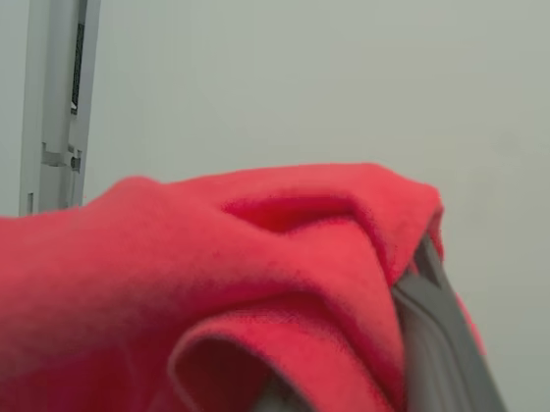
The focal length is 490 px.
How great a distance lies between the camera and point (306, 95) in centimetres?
59.4

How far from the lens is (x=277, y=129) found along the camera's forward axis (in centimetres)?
62.3

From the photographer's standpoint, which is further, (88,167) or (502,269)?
(88,167)

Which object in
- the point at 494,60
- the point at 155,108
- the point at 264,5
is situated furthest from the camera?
the point at 155,108

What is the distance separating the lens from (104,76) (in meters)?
0.718

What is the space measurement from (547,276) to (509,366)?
121 millimetres

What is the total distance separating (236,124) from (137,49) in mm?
179

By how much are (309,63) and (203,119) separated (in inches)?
6.71

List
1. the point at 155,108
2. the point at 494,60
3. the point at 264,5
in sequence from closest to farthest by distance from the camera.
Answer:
the point at 494,60, the point at 264,5, the point at 155,108

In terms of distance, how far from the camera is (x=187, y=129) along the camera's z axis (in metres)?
0.683

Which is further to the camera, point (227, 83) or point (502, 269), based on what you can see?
point (227, 83)

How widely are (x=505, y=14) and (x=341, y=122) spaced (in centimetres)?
22.3

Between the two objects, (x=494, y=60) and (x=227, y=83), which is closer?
(x=494, y=60)

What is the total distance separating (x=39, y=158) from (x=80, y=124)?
0.100 m

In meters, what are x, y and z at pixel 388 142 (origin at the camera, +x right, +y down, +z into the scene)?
(0.135, -0.075, 0.563)

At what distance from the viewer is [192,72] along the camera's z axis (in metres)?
0.657

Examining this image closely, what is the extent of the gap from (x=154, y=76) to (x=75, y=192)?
22.4 cm

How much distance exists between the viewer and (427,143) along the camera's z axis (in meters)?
0.542

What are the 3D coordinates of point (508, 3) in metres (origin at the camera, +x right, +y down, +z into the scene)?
(0.247, -0.217, 0.468)

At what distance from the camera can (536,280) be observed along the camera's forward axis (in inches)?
20.30

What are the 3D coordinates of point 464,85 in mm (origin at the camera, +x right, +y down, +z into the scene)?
(211, -135, 509)

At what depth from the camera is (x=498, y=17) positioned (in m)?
0.476

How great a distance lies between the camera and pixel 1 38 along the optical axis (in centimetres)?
58.1
